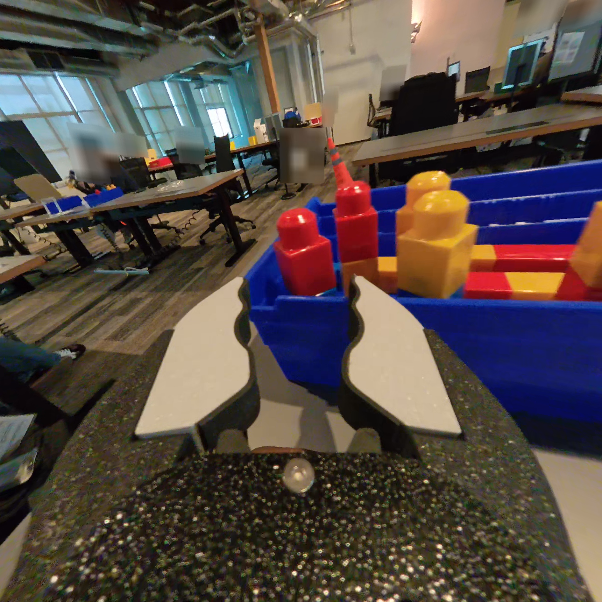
est. distance the orange cone located at x=339, y=168 to the floor among desks located at x=187, y=267: 211.1 cm
the grey table located at x=577, y=485 to the blue bin located at x=491, y=346 straight line: 8.8 cm
range to the point at x=104, y=407: 6.6 cm
the blue bin located at x=491, y=346 z distance from camera: 13.6 cm
